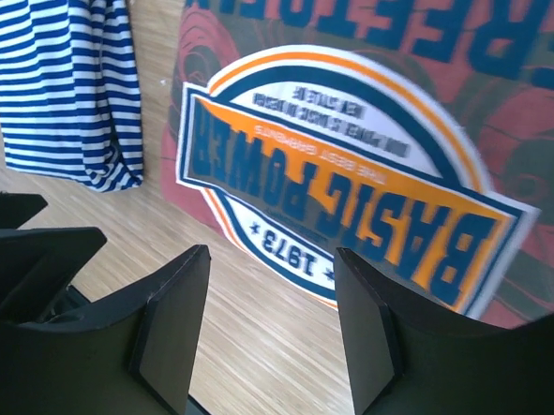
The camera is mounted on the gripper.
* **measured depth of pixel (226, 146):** 20 centimetres
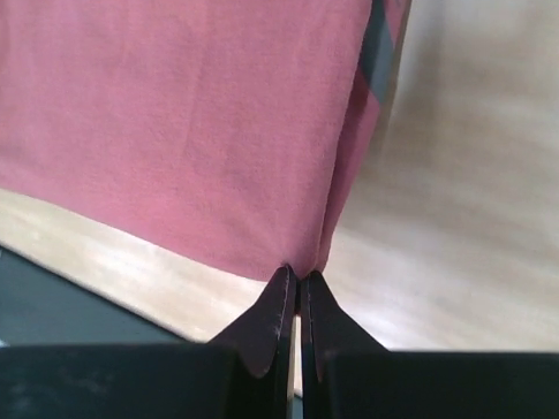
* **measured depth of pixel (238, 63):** 15 centimetres
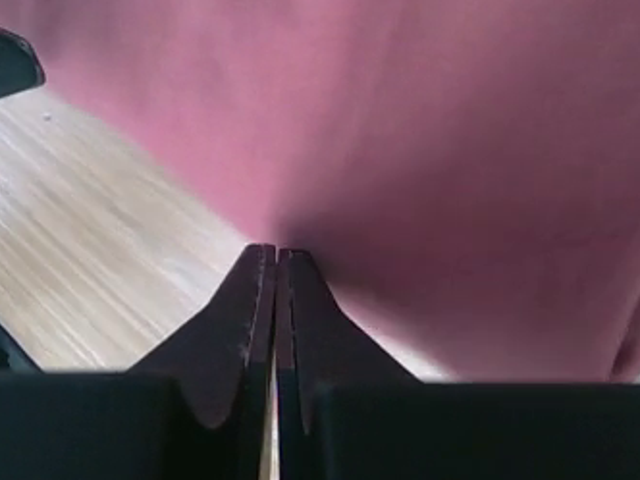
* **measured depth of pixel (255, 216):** 16 centimetres
